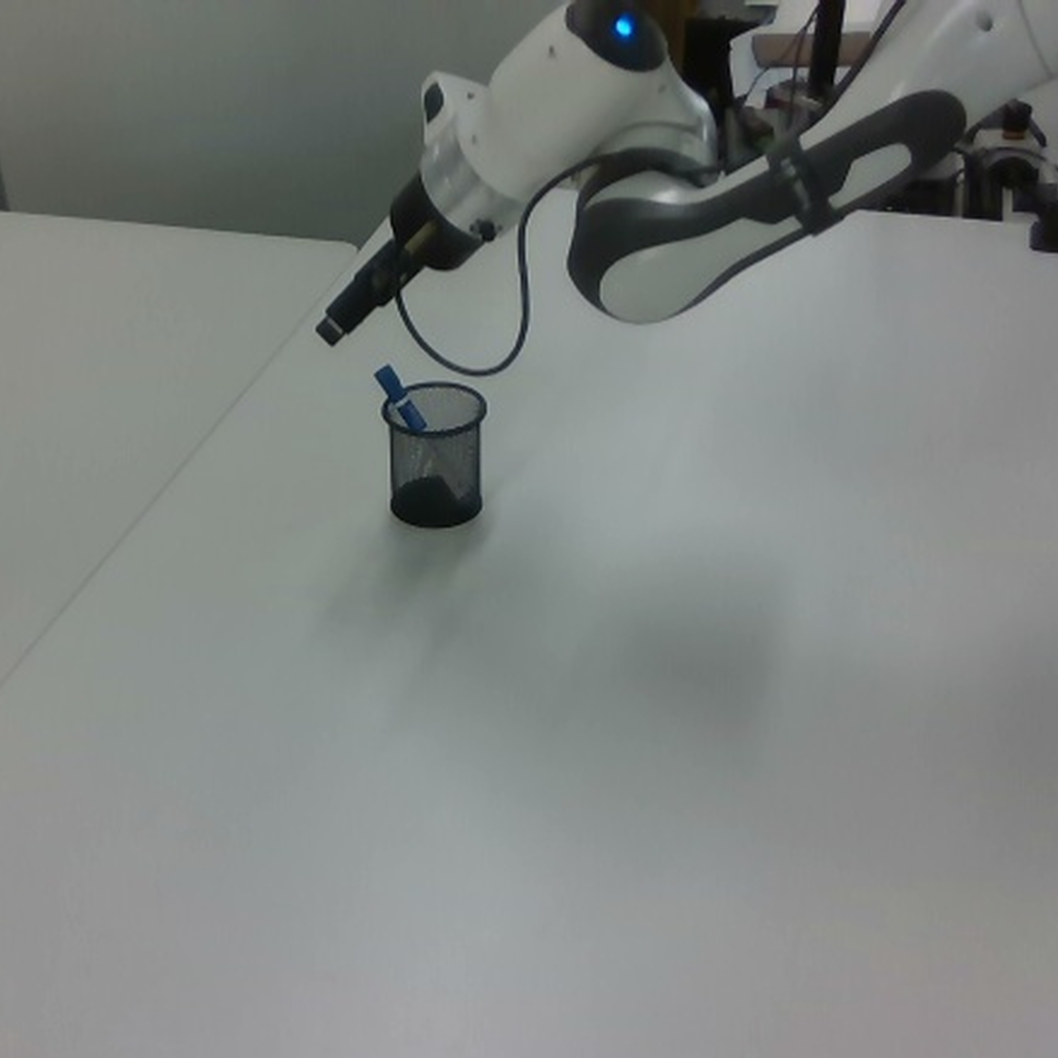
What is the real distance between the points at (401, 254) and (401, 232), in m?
0.017
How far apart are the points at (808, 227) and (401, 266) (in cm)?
30.9
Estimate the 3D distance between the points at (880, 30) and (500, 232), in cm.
28.9
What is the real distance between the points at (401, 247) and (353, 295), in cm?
5.1
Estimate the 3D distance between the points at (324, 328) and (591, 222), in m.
0.274
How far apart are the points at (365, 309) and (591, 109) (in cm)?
24.1
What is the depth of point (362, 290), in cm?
111.9
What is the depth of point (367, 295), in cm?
111.9
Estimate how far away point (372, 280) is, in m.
1.111
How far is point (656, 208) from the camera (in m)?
0.961
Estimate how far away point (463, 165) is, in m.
1.035
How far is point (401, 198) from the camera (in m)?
1.107
